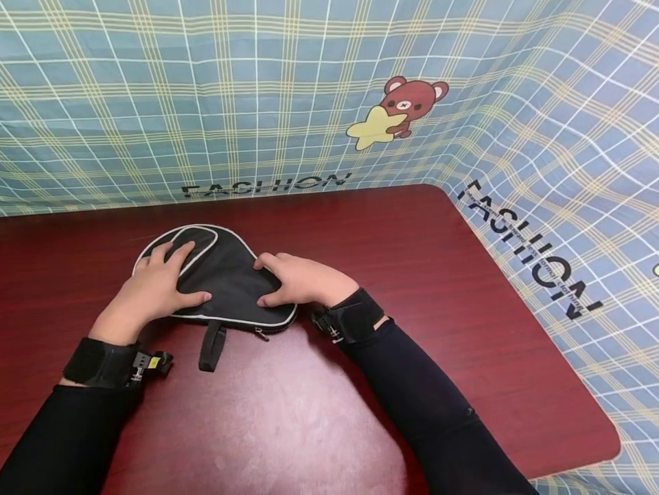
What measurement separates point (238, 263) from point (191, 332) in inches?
5.46

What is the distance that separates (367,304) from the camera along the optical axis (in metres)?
0.423

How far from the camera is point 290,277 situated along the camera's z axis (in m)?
0.444

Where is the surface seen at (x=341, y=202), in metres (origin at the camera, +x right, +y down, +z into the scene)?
(0.027, -0.113, 0.743)

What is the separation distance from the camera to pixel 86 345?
33.0 cm

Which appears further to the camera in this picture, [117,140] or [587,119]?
[587,119]

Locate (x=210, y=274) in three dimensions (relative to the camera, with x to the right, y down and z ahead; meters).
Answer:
(-0.193, 0.048, 0.504)

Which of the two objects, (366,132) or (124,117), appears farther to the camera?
(366,132)

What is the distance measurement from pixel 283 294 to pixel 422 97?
389 mm

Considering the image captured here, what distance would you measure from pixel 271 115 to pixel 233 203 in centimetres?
31.0

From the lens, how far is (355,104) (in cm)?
48.5

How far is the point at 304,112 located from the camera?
0.463 metres

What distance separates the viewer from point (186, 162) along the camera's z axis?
0.490 meters

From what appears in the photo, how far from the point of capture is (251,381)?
0.446 meters

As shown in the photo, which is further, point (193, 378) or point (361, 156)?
point (361, 156)

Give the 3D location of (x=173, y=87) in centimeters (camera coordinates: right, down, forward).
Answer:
(-18.9, -21.4, 37.1)

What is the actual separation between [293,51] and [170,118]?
0.600ft

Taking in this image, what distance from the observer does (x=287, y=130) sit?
1.586 ft

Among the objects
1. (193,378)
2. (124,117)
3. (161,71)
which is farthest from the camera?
(193,378)

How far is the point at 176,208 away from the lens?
68.8cm

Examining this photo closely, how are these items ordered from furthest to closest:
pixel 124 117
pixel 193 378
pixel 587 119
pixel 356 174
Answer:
pixel 356 174 > pixel 587 119 > pixel 193 378 > pixel 124 117

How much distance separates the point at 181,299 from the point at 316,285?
19.0cm

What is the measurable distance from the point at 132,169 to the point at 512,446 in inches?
27.17
